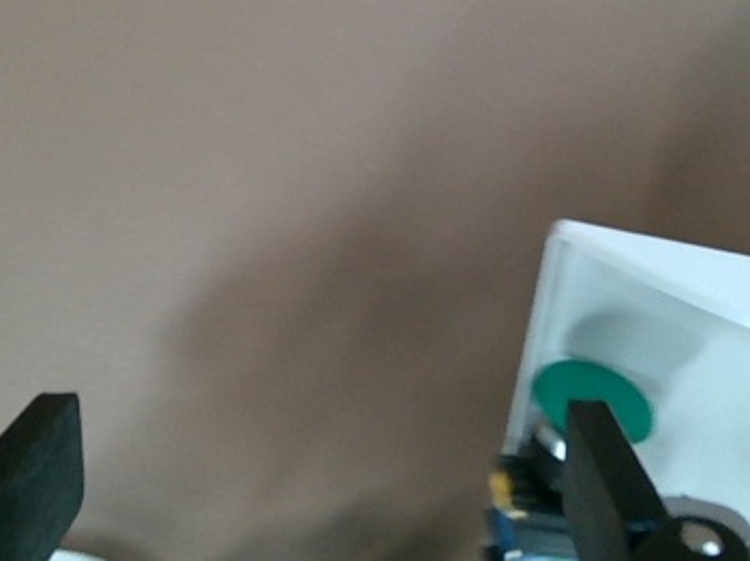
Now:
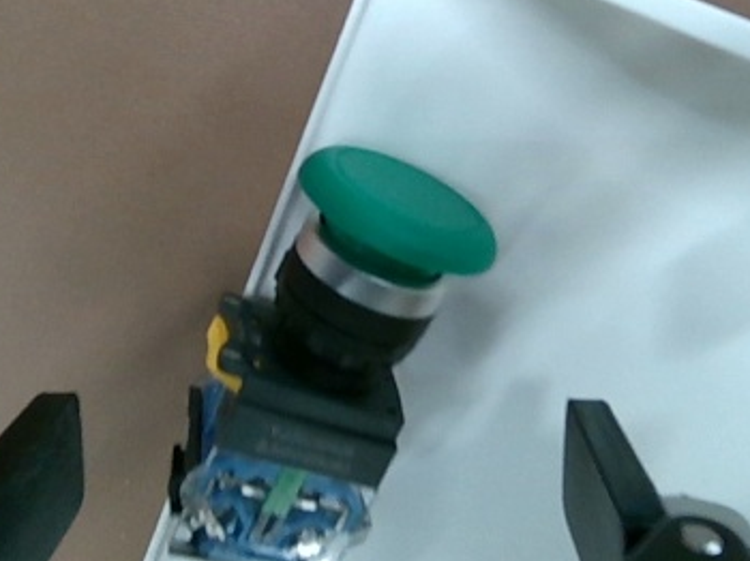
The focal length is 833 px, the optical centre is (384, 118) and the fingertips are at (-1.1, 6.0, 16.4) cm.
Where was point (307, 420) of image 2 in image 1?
[563, 531]
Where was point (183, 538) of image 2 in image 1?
out of view
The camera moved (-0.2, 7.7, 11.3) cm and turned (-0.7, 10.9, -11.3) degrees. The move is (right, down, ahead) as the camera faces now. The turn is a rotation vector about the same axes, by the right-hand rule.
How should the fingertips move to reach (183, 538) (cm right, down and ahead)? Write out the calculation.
Match in image 1: out of view, so can't triangulate
Depth ≈ 17.4 cm
Right of the camera ≈ -4.3 cm
Down from the camera ≈ 8.9 cm
From the fingertips = (right, down, depth) - fingertips = (-4.3, 8.9, 17.4) - (-1.1, 6.0, 16.4) = (-3.2, 2.9, 1.0) cm
If I closed now, would that point be between the fingertips? no
